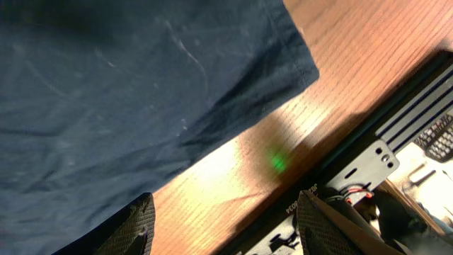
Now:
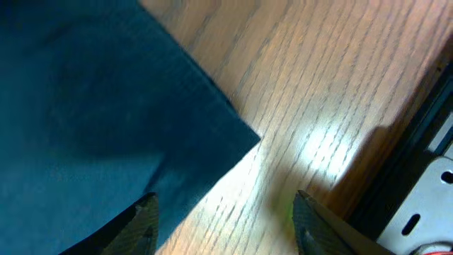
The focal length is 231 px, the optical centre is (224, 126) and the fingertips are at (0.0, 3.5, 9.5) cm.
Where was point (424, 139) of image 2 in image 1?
[375, 126]
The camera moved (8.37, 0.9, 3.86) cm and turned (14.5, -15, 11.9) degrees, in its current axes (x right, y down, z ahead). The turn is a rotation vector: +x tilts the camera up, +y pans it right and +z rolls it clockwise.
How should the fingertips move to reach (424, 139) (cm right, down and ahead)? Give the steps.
Match in image 1: (375, 126)
Lens distortion: small
Without the rotation = (375, 126) rotated by (-14.5, 15, -11.9) degrees = (488, 145)
Disparity in x = 488 - 424 = 64 px
Pixels from centre = 488 - 224 = 264 px
Depth = (focal length * move right - pixels from centre * move ahead) / disparity = (231 * 8.37 - 264 * 3.86) / 64 = (1933.47 - 1019.04) / 64 = 914.43 / 64 = 14.3 cm
Right of the camera ≈ 12.6 cm
Down from the camera ≈ 0.8 cm
Offset = (right, down, depth) - fingertips = (12.6, 0.8, 14.3) - (0.0, 3.5, 9.5) = (12.6, -2.7, 4.8) cm
If I closed now, would that point be between the fingertips? no
